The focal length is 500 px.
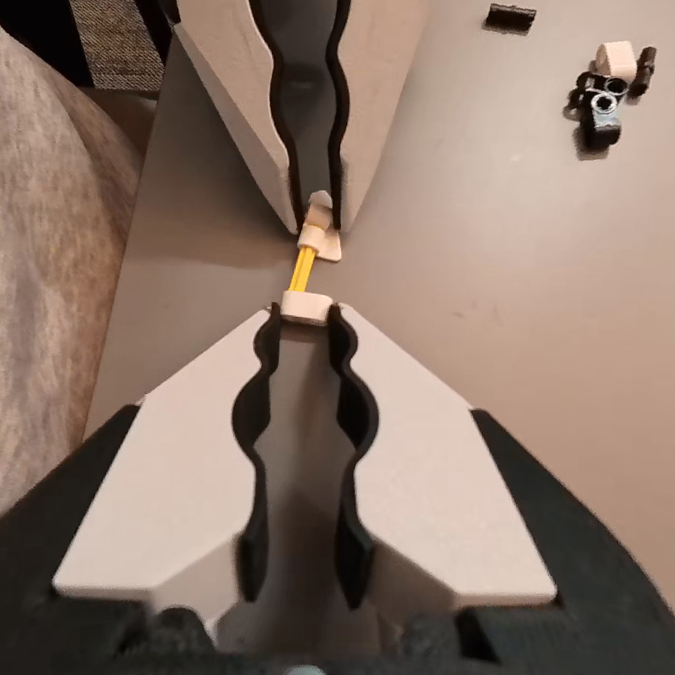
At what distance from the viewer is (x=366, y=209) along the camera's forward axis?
16.8 cm

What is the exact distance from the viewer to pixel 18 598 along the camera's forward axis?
2.31 inches

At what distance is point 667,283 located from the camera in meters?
0.157

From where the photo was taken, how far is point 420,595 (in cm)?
6.6

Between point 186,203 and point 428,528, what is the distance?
0.456ft

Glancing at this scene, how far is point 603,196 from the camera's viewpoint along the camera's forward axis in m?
0.166

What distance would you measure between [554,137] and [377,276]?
7.7 centimetres

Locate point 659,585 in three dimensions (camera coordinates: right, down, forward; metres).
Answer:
(0.083, 0.065, 0.133)

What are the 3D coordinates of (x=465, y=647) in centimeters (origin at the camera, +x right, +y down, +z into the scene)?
(1.6, 3.9, 6.2)

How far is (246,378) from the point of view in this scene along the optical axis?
0.100m

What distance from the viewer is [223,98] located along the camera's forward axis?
13.6cm

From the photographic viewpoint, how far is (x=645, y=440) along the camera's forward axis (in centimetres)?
14.4

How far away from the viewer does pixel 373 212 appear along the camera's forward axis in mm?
167

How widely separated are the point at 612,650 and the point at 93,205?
8.15 inches

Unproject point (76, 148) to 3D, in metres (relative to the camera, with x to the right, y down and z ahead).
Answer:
(-0.106, -0.076, 0.198)
